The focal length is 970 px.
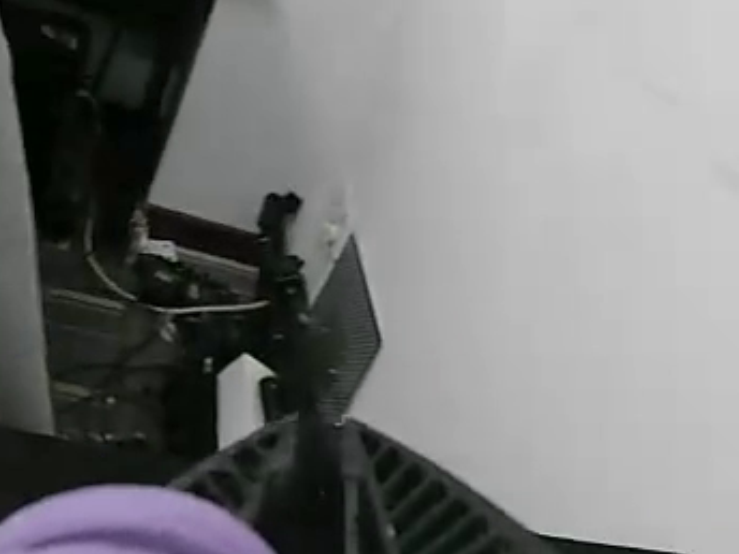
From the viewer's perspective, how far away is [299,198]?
179.9 centimetres

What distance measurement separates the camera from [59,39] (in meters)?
1.694

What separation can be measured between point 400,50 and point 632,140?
676 mm

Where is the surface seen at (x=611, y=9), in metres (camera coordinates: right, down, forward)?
(0.232, -0.257, 0.928)

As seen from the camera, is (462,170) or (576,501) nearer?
(576,501)

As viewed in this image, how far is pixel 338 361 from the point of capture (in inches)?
56.67

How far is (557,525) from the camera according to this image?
847 millimetres

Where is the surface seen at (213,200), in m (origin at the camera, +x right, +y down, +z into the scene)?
(-0.296, -0.145, 1.849)

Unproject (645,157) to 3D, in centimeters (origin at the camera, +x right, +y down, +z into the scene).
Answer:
(23.8, -10.3, 83.0)

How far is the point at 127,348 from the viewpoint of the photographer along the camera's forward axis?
165.1cm

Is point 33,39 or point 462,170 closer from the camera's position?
point 462,170

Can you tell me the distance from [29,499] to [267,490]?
432mm

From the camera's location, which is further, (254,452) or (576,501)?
(576,501)

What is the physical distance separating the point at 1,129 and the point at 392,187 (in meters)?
0.751

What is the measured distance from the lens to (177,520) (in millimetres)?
102

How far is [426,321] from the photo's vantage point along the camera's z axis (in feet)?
3.898

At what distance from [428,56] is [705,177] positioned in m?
0.668

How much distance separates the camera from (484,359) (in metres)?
1.029

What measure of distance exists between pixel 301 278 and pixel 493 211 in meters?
0.649

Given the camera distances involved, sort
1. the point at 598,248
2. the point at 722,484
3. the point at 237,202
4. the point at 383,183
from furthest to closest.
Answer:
1. the point at 237,202
2. the point at 383,183
3. the point at 598,248
4. the point at 722,484

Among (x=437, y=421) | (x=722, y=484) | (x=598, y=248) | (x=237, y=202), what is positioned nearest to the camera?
(x=722, y=484)

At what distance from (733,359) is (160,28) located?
133.3 cm

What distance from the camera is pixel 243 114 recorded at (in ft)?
5.690
